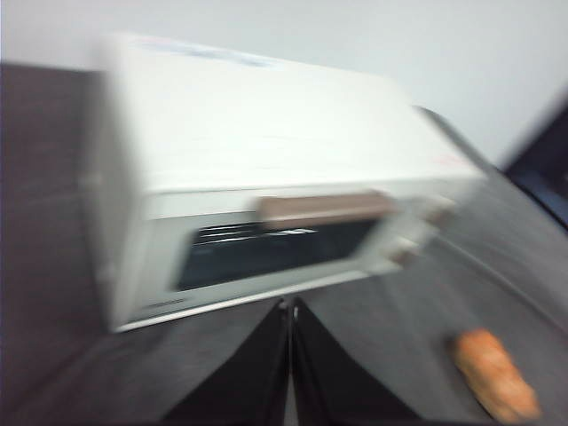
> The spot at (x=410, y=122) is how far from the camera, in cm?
Somewhere near 47.7 cm.
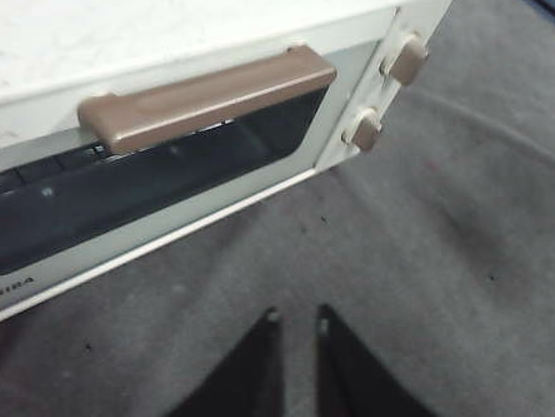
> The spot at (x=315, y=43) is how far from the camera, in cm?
Somewhere near 32.4 cm.
